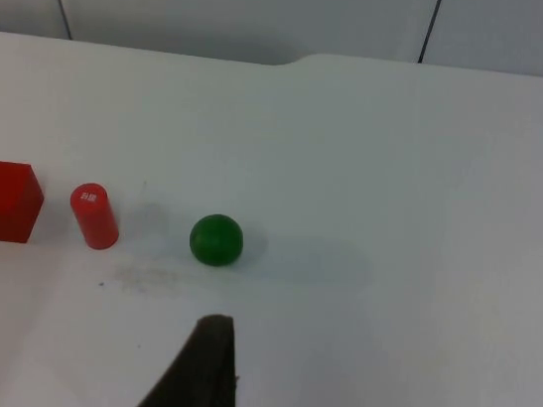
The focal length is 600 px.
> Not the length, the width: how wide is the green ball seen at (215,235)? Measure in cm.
4.3cm
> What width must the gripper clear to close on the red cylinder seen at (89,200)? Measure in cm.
2.8cm
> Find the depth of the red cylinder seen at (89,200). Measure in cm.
47.9cm
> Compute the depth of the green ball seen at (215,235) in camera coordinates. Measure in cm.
49.1cm
